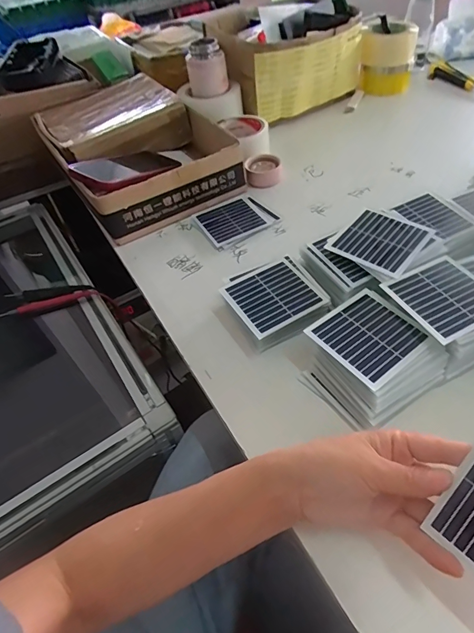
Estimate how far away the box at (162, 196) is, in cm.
67.8
